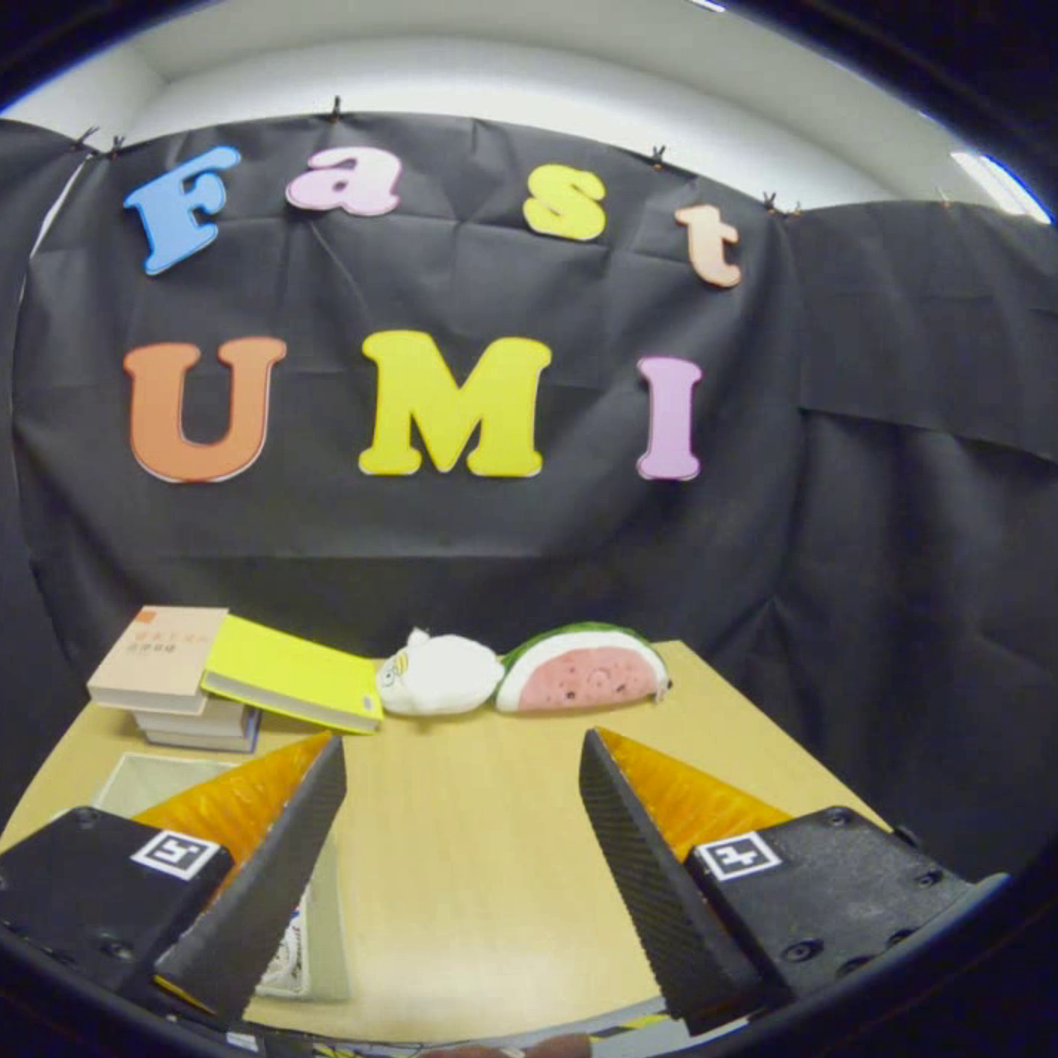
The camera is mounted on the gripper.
Input: Set the gripper width for the white plush near <438, 677>: how wide is it?
Output: approx. 6.6 in
Input: I'm wondering how far the watermelon-slice plush near <583, 665> is from the white plush near <438, 677>.
Output: approx. 8.4 in
